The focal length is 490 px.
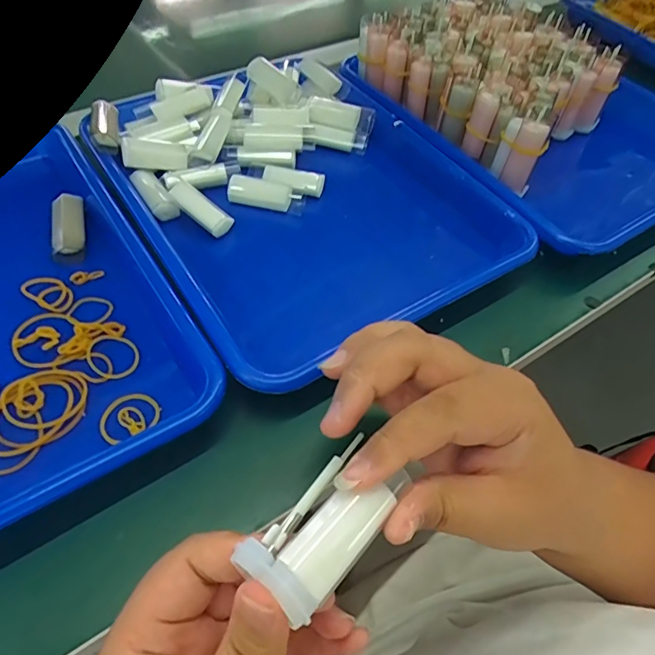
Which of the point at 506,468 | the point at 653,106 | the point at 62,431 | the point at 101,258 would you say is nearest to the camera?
the point at 506,468

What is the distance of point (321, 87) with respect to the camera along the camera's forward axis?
18.21 inches

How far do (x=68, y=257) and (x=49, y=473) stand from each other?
158mm

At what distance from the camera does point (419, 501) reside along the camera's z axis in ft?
0.642

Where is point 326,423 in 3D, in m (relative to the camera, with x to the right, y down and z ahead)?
(-0.001, 0.039, 0.199)

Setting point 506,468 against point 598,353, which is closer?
point 506,468

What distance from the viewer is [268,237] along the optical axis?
15.23 inches

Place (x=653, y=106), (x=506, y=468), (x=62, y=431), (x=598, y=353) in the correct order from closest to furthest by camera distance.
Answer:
(x=506, y=468) → (x=62, y=431) → (x=653, y=106) → (x=598, y=353)

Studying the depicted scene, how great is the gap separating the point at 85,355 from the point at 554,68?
429 mm

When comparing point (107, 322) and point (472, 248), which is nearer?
point (107, 322)

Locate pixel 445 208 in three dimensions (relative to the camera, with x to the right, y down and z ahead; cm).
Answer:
(9.6, -9.7, 40.2)

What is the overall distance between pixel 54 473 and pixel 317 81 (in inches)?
15.58

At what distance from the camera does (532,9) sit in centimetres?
47.2

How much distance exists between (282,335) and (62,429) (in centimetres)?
14.1

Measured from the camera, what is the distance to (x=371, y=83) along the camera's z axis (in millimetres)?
484

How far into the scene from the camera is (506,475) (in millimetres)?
214

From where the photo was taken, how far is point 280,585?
16.5 centimetres

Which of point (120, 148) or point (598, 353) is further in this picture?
point (598, 353)

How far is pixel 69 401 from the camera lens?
11.28 inches

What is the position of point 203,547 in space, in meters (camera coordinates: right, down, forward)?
(-0.050, 0.089, 0.198)

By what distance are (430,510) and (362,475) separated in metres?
0.035

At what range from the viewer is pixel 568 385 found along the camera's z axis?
1.700m
